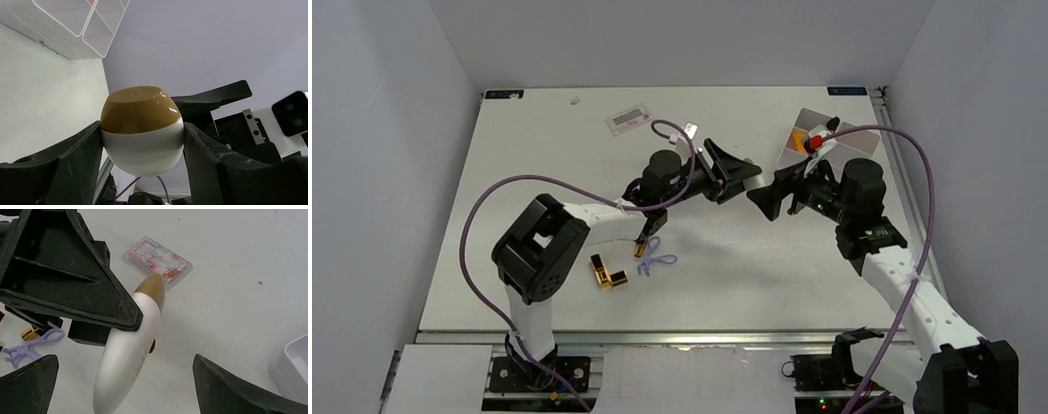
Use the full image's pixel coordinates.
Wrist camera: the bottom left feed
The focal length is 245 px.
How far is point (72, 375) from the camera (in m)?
0.378
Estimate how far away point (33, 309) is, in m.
0.146
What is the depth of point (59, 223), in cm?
15.6
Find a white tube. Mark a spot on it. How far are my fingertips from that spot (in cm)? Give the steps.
Where the fingertips would meet: pixel (124, 361), depth ~ 14.9 cm
White tube: pixel (125, 346), depth ~ 13.8 cm
Forward = object depth - fingertip depth = 13.8 - 14.9 = -1.1 cm
Right of the fingertips ~ 0.1 cm
Down from the fingertips ~ -1.0 cm
Straight-line distance = sqrt(forward**2 + right**2 + down**2) = sqrt((-1.1)**2 + 0.1**2 + (-1.0)**2) = 1.5 cm
